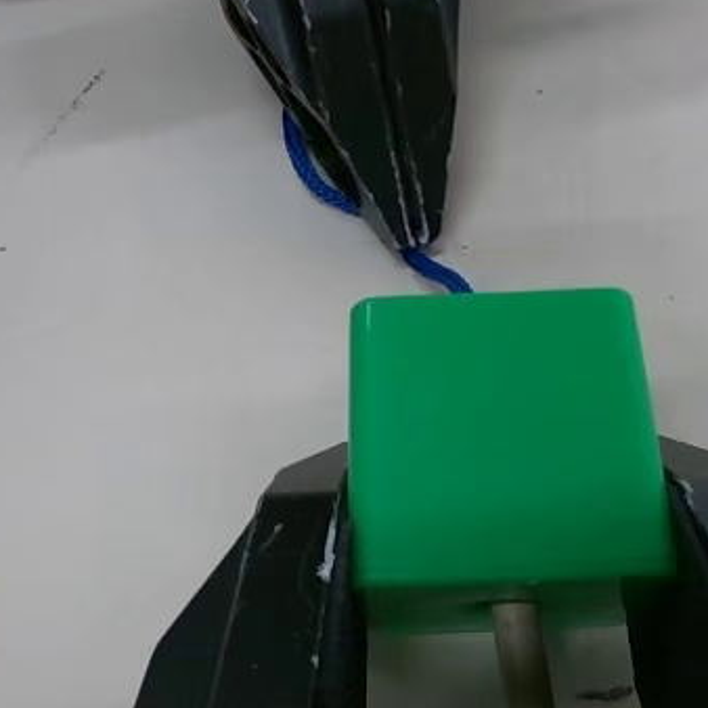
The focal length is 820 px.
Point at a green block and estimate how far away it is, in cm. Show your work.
Position in the image: (503, 449)
Edges: (350, 466), (658, 453)
Size in pixels = sqrt((658 - 350)^2 + (466 - 453)^2) = 308 px
Actual size: about 2.8 cm
Distance from the camera = focal length * actual size / size in pixels = 820 * 2.8 / 308 = 7.5 cm
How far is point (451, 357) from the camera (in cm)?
7.8
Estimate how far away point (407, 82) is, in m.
0.10
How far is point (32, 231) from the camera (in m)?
0.12
